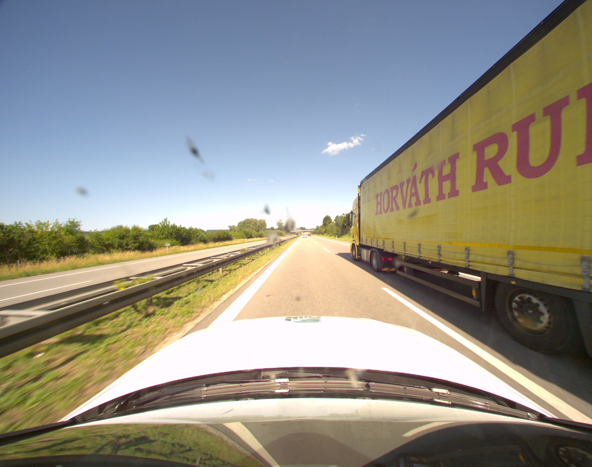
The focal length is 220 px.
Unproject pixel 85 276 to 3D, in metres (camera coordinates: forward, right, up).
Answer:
(10.32, -10.01, -2.05)

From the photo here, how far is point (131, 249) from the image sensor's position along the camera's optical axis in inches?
1188

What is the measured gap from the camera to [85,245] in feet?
88.0

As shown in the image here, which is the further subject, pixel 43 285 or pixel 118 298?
pixel 43 285

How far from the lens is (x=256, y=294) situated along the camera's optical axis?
18.1 ft

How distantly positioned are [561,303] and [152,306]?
20.6 ft

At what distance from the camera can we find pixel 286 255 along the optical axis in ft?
52.6

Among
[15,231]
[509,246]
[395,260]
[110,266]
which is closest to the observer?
[509,246]

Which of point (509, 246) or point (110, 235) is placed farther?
point (110, 235)

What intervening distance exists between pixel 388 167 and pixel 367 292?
13.6ft

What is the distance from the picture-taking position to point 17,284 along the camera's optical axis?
9.35 meters

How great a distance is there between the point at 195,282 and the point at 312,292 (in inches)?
149

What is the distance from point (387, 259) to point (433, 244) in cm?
257

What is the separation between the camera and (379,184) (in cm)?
820

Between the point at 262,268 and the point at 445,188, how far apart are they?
7.39 metres

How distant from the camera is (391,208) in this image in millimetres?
7068

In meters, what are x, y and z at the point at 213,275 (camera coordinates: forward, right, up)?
(8.04, -3.15, -1.57)

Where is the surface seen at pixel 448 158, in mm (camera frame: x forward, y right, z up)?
(4324, 2905, 1428)

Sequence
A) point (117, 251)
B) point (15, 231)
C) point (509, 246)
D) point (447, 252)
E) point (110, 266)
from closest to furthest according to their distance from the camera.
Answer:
1. point (509, 246)
2. point (447, 252)
3. point (110, 266)
4. point (15, 231)
5. point (117, 251)

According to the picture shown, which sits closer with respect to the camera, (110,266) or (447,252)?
(447,252)

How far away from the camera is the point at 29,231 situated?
71.9ft

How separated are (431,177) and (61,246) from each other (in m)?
32.9

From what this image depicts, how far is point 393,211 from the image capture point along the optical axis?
6890 millimetres
